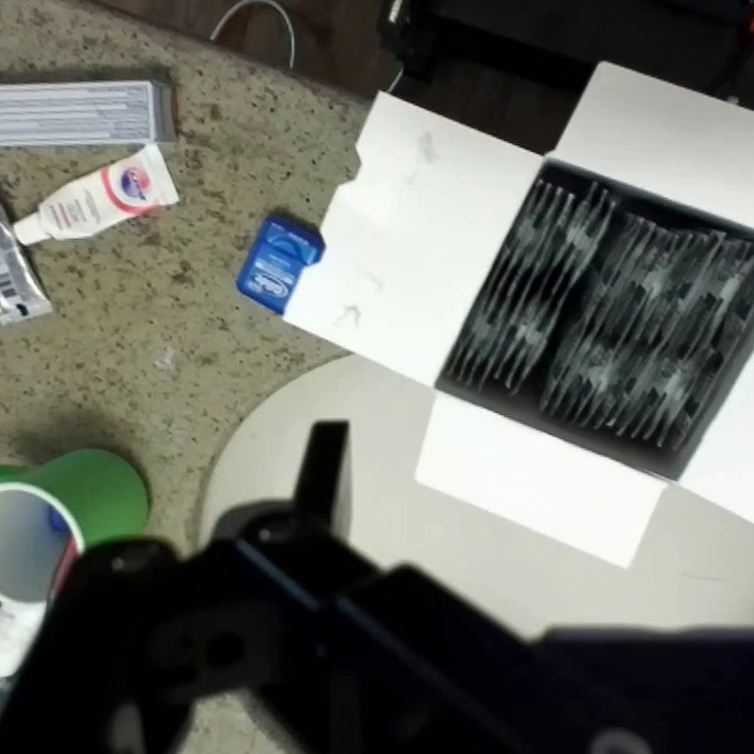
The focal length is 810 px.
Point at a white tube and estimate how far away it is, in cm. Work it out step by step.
Position in the image: (126, 188)
Endpoints: (20, 241), (167, 171)
Size in pixels = sqrt((167 - 20)^2 + (241 - 171)^2) = 163 px
Actual size: about 10.1 cm
Distance from the camera = focal length * actual size / size in pixels = 810 * 10.1 / 163 = 50.2 cm
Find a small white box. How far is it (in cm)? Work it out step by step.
Position in the image: (42, 113)
Endpoints: (51, 83), (52, 144)
Size in pixels = sqrt((52 - 51)^2 + (144 - 83)^2) = 61 px
Actual size: about 3.3 cm
Distance from the camera = focal length * actual size / size in pixels = 810 * 3.3 / 61 = 43.8 cm
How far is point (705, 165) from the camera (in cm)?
28.8
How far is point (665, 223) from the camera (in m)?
0.346
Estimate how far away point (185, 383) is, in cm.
50.1
